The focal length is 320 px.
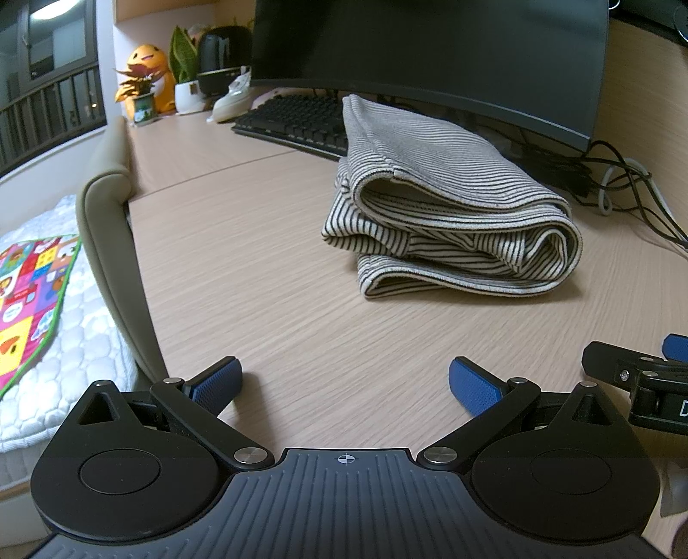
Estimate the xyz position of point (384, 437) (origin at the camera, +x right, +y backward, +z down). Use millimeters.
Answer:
(19, -142, 77)

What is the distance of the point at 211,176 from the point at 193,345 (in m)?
0.303

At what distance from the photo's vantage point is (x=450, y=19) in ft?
0.841

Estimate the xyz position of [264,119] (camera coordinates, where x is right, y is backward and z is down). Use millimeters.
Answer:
(-157, -553, -310)

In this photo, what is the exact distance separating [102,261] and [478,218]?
0.510m

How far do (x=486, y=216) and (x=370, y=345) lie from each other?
0.354 feet

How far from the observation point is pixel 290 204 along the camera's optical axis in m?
0.323

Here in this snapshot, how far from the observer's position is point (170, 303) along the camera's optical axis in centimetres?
21.2

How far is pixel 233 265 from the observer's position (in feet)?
0.805

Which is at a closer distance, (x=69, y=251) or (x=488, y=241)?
(x=488, y=241)

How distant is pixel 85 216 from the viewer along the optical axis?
1.149 feet

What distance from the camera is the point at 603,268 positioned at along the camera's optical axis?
250 mm

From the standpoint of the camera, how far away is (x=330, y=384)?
6.54 inches

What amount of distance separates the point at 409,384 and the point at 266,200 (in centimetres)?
25.0

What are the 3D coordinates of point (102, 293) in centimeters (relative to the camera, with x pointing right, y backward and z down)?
(-42.2, -44.1, 2.3)

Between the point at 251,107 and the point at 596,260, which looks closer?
the point at 596,260

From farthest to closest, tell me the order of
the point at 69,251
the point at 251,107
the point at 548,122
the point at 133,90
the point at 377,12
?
1. the point at 133,90
2. the point at 69,251
3. the point at 251,107
4. the point at 377,12
5. the point at 548,122

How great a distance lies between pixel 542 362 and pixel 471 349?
0.051 m

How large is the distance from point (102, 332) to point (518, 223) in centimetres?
84.6

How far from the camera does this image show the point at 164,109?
1.439 m

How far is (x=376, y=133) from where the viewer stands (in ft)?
0.747

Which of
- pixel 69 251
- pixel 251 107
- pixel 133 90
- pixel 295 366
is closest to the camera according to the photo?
pixel 295 366

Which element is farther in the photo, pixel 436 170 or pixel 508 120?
pixel 508 120
